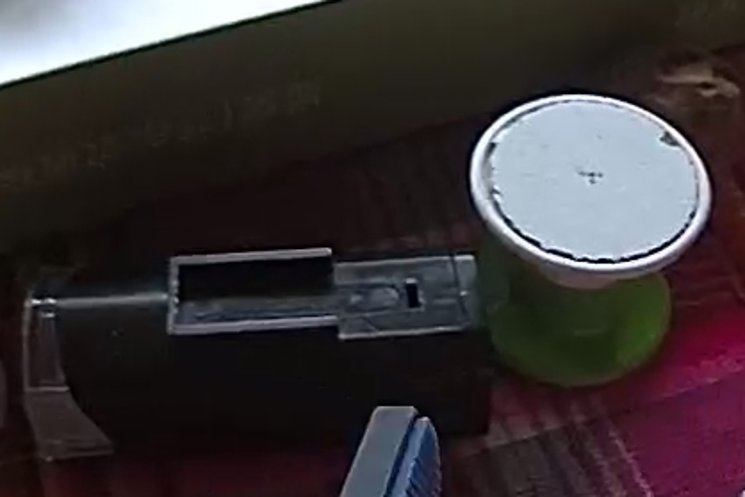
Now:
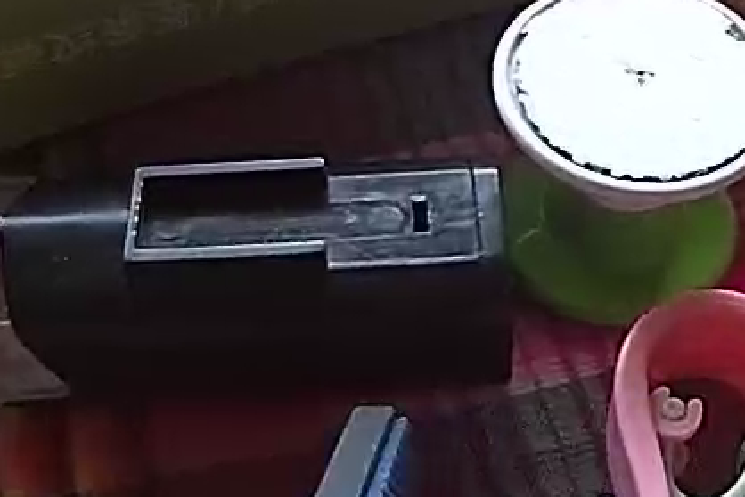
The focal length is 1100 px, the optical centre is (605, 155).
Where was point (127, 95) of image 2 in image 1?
[142, 195]
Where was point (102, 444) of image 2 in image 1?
[138, 494]
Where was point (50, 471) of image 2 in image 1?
out of view
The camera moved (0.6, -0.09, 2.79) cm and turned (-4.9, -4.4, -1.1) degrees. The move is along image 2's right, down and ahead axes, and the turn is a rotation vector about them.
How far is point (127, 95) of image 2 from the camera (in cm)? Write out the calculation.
In image 1: (142, 195)
Lens distortion: too large to triangulate
Depth by eye ≈ 15.1 cm
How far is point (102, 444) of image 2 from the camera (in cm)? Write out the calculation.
In image 1: (138, 494)
Lens distortion: too large to triangulate
Depth by eye ≈ 12.3 cm
